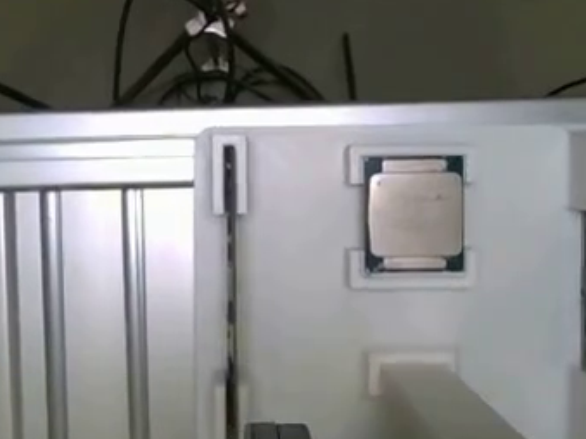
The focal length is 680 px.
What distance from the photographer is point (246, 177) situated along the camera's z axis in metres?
0.299

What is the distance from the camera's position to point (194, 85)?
41.83 inches

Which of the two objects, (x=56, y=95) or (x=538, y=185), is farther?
(x=56, y=95)

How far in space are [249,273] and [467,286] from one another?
99 millimetres

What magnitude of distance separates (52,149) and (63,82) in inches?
34.80

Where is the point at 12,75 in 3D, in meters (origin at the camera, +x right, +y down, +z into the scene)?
(-0.483, -0.249, 1.124)

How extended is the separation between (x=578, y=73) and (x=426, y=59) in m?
0.265

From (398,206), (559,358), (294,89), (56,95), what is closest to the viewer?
(398,206)

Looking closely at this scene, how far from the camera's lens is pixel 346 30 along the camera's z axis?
3.850ft

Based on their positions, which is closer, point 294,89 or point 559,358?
point 559,358

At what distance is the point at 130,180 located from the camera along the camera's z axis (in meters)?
0.320

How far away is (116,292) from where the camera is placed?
1.061 ft

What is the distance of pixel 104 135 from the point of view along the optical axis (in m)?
0.318

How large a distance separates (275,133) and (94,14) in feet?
3.075

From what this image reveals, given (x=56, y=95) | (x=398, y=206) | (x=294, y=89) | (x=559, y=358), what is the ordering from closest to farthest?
(x=398, y=206) → (x=559, y=358) → (x=294, y=89) → (x=56, y=95)

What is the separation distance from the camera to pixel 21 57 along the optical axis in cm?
112.5

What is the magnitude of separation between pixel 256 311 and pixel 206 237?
0.137 feet

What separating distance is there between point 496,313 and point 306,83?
2.666 ft

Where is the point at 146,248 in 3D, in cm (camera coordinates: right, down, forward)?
(-7.1, 1.4, 32.4)

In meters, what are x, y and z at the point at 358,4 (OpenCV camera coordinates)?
(0.112, -0.372, 1.176)

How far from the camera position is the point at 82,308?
0.322 m

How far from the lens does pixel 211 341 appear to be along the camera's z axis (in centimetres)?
32.0

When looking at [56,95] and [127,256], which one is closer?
[127,256]
